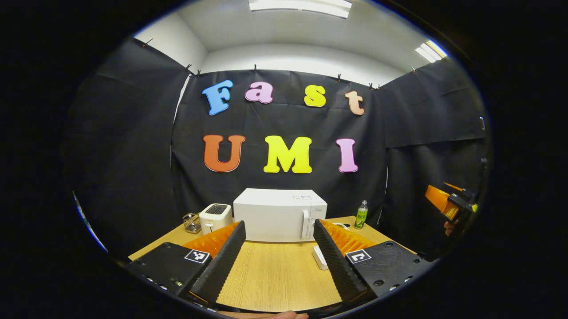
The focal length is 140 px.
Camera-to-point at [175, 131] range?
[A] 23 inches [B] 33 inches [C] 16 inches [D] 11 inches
B
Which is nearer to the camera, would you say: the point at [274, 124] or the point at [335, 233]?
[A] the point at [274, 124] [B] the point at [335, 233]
B
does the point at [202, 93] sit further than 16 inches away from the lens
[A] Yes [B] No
A
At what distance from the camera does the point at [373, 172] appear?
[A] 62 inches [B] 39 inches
B
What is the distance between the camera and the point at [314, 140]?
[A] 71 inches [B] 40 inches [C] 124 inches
B
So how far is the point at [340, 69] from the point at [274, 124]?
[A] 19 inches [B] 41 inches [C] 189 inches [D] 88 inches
B
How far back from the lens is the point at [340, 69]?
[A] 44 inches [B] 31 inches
A
